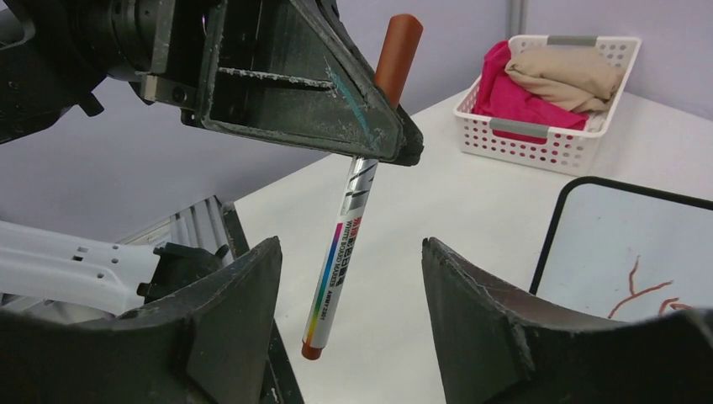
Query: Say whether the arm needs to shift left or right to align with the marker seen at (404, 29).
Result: Right.
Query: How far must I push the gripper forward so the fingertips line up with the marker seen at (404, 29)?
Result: 0.043 meters.
